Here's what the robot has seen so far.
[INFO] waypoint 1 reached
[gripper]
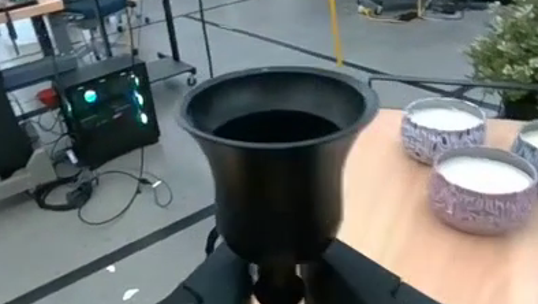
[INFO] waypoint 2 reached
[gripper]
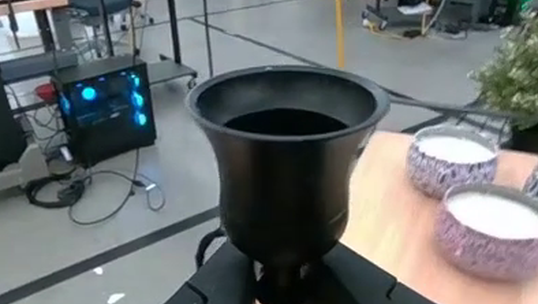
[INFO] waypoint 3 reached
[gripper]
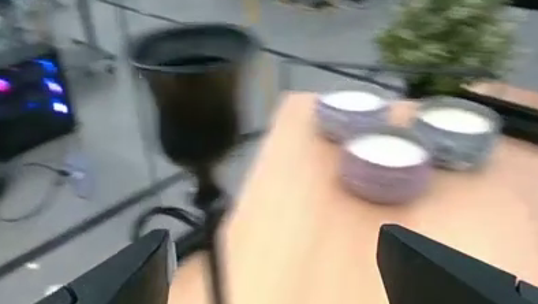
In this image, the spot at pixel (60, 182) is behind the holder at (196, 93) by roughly one hundred ninety-seven centimetres.
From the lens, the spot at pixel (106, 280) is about seven centimetres away.
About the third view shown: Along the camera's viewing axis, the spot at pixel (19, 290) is one hundred fifty-one centimetres out.
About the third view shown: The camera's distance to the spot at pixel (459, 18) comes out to fifty-seven centimetres.
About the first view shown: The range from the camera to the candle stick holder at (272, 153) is seven centimetres.
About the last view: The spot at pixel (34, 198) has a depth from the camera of one hundred ninety-six centimetres.
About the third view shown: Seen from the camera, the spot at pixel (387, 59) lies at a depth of sixty-three centimetres.
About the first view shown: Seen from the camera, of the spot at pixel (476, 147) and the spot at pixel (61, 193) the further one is the spot at pixel (61, 193).
